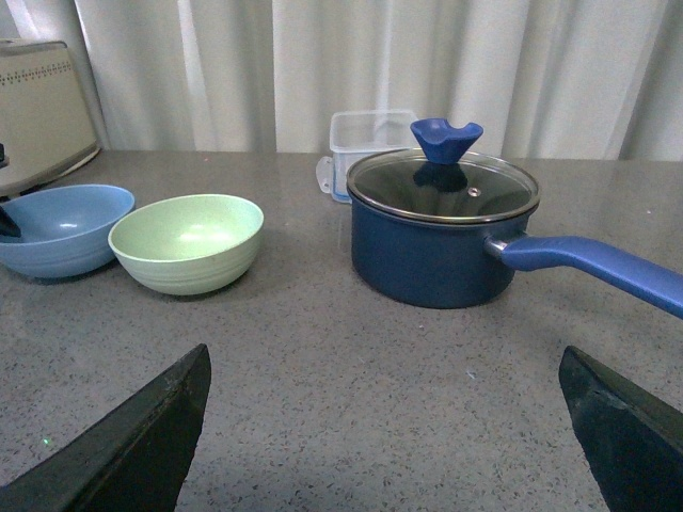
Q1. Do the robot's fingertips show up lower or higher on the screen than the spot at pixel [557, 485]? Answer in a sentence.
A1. The robot's fingertips are higher in the image.

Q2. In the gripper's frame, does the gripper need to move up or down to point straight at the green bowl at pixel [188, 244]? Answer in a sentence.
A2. To aim directly at the green bowl at pixel [188, 244], the end effector must shift, in its own frame, down.

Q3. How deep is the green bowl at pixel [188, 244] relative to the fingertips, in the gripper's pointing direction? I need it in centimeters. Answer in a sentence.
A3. For the fingertips to be even with the green bowl at pixel [188, 244], the arm must advance 31.4 cm.

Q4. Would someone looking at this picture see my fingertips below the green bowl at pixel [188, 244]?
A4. Yes.

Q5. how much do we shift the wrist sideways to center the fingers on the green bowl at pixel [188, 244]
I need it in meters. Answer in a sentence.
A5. The side-to-side move that centers the gripper on the green bowl at pixel [188, 244] is 0.169 m to the left.

